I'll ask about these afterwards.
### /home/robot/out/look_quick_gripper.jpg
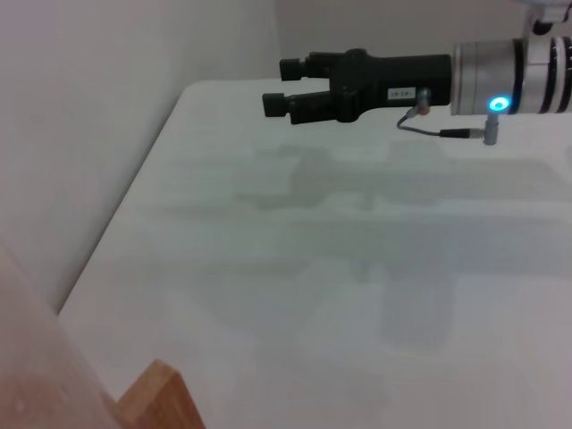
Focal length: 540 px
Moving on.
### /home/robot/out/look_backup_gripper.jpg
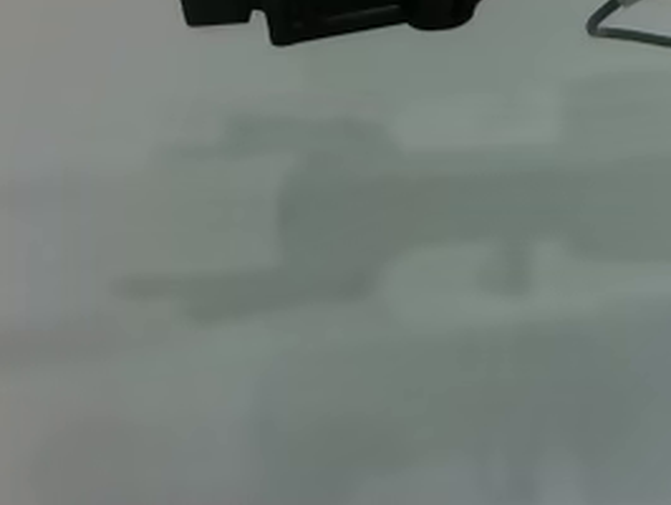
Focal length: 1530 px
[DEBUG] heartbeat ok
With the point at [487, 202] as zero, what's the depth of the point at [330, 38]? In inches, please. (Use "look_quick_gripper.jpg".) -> The camera's distance to the point at [330, 38] is greater than its distance to the point at [487, 202] by 17.3 in.
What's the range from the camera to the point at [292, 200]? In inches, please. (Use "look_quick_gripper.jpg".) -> Seen from the camera, the point at [292, 200] lies at a depth of 23.6 in.
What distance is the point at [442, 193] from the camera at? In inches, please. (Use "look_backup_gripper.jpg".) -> The range from the camera to the point at [442, 193] is 23.3 in.
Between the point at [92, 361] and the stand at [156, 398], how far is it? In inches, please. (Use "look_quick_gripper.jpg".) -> distance from the stand at [156, 398] to the point at [92, 361] is roughly 10.8 in
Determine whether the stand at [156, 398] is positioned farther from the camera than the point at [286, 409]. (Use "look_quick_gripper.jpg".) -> nope
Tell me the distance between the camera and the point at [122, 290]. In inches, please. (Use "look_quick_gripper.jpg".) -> The camera's distance to the point at [122, 290] comes out to 21.1 in.
